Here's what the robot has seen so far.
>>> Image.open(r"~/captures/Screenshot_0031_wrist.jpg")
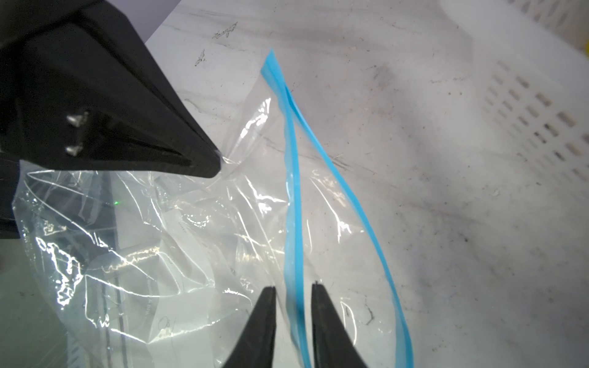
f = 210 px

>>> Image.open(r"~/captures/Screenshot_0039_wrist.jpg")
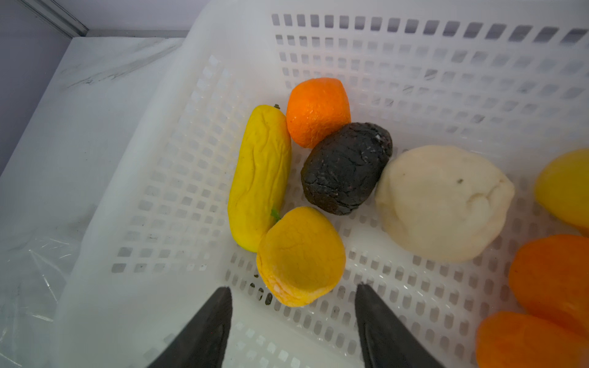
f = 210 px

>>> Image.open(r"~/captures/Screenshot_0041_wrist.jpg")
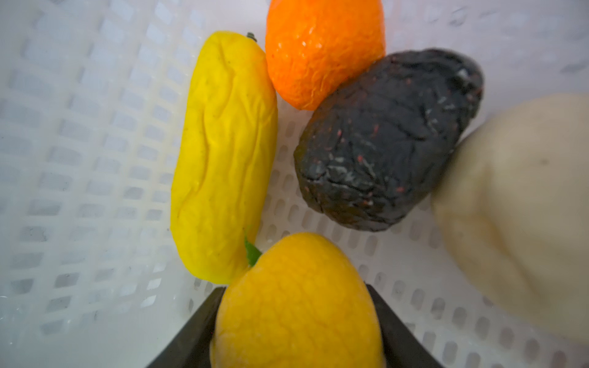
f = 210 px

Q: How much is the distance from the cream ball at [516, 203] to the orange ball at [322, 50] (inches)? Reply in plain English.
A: Approximately 3.0 inches.
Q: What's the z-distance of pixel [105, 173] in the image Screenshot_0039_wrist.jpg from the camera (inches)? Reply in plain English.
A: About 11.6 inches from the camera.
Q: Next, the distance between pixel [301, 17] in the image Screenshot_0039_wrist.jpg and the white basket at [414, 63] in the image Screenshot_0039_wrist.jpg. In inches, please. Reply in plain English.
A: About 3.4 inches.
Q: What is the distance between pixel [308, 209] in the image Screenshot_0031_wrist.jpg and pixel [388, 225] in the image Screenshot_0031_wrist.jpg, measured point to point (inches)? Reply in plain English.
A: ~2.7 inches
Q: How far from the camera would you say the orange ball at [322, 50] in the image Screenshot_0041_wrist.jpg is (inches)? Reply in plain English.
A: The orange ball at [322, 50] in the image Screenshot_0041_wrist.jpg sits about 3.3 inches away.
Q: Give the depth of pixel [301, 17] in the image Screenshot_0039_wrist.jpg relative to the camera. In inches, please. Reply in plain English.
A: Pixel [301, 17] in the image Screenshot_0039_wrist.jpg sits about 6.0 inches away.
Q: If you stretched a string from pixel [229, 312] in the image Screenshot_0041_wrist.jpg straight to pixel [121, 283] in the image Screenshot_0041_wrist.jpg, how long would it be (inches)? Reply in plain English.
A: 3.5 inches
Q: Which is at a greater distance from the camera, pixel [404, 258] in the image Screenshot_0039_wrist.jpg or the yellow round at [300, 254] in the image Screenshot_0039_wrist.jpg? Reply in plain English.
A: My answer is pixel [404, 258] in the image Screenshot_0039_wrist.jpg.
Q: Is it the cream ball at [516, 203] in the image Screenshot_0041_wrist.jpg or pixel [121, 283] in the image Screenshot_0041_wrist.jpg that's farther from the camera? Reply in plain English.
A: Pixel [121, 283] in the image Screenshot_0041_wrist.jpg is deeper.
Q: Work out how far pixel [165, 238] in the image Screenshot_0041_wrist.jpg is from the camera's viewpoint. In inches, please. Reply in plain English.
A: Roughly 5.1 inches from the viewpoint.
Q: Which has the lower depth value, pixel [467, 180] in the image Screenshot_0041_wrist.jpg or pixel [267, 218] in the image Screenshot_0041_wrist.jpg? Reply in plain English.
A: Pixel [467, 180] in the image Screenshot_0041_wrist.jpg is closer.
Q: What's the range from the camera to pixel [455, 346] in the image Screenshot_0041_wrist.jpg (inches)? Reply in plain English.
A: I'd estimate 4.0 inches.
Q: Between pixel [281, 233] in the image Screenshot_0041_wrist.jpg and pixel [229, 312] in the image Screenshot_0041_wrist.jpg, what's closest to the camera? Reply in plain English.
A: Pixel [229, 312] in the image Screenshot_0041_wrist.jpg is nearer the lens.
